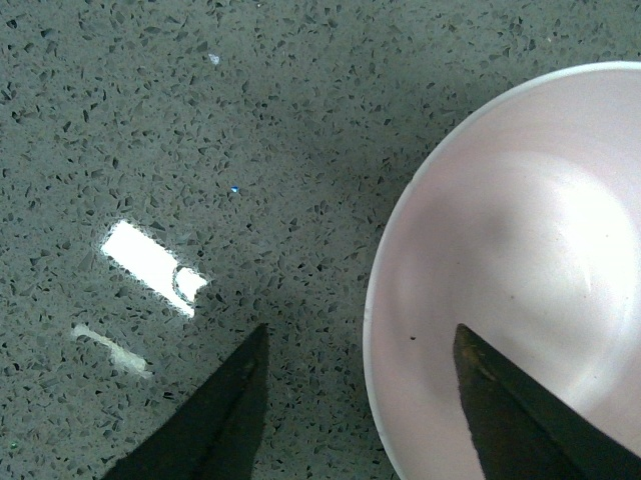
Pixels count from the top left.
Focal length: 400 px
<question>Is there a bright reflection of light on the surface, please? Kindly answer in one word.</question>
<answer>Yes</answer>
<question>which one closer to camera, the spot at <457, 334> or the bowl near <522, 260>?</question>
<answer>the spot at <457, 334></answer>
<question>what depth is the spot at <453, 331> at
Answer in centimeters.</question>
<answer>13.1 cm</answer>
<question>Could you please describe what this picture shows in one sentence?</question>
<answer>A pale pinkish-white bowl sits on a dark grey speckled surface, with two dark gripper fingers visible at the bottom edge.</answer>
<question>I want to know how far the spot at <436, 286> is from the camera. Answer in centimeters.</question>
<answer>13.0 cm</answer>
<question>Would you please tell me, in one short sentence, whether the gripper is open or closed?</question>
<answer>The gripper is open.</answer>
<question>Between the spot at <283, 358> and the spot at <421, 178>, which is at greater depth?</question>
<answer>the spot at <283, 358></answer>
